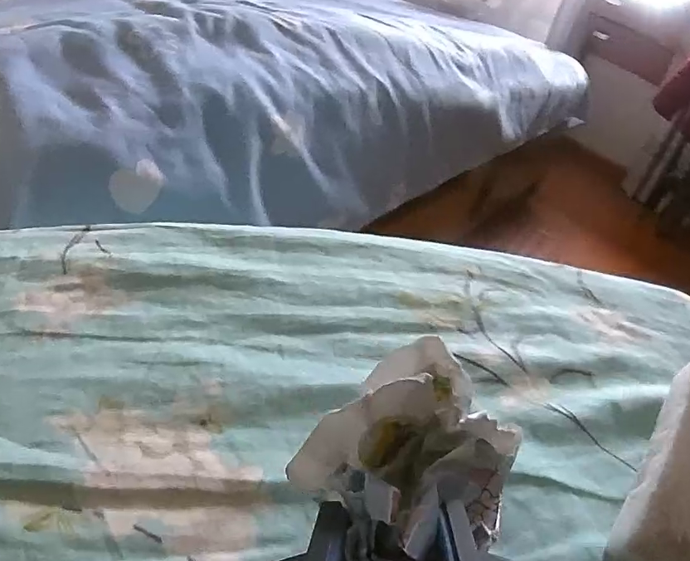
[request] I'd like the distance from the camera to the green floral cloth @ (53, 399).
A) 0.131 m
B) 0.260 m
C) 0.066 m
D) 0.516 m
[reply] A
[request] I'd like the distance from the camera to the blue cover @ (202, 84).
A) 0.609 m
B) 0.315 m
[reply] B
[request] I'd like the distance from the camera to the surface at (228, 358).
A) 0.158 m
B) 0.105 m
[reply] A
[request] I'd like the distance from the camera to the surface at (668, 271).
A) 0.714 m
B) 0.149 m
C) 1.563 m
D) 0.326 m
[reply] C
